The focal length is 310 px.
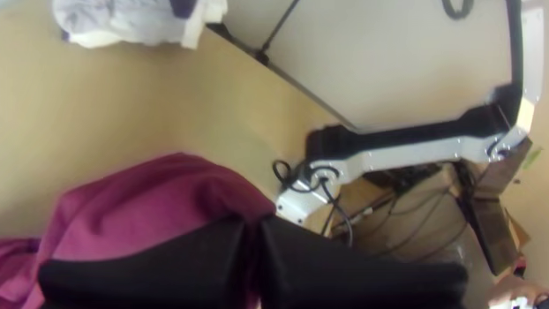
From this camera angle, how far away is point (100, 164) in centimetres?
36.0

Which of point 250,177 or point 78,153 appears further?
point 250,177

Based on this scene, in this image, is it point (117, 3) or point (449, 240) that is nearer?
point (117, 3)

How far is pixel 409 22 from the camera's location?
0.989 m

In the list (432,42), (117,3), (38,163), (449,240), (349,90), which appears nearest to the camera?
(38,163)

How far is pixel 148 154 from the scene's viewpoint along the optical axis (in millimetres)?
409

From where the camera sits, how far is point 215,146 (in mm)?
482

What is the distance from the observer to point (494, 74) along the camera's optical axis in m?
0.925

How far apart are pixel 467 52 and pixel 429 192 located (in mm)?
582

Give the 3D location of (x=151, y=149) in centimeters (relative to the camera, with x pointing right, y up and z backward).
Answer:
(-17.8, 0.6, -41.6)

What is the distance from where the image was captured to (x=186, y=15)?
1.503ft

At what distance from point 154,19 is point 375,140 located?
15.36 inches

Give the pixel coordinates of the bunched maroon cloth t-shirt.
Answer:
[145,204]

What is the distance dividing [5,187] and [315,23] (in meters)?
1.211

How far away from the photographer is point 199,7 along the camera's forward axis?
1.587ft

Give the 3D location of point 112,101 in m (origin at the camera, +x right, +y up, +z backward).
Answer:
(-0.250, 0.080, -0.420)

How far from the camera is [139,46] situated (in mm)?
510

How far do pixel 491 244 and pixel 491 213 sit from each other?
142mm
